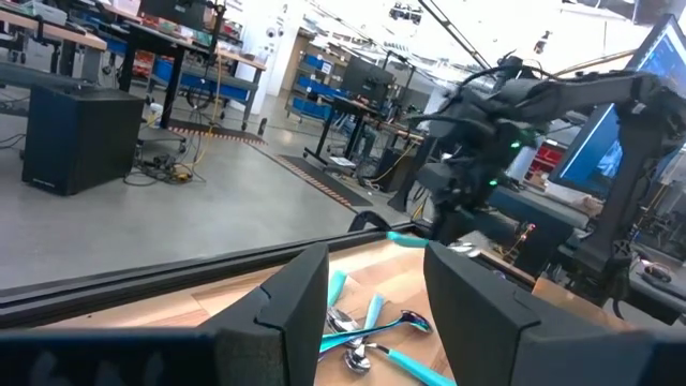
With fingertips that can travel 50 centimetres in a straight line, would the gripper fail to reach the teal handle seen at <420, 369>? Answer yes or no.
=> No
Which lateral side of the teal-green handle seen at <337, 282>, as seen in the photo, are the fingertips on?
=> right
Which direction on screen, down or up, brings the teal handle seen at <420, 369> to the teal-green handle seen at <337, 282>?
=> up
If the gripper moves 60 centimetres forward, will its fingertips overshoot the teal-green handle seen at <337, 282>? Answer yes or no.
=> Yes
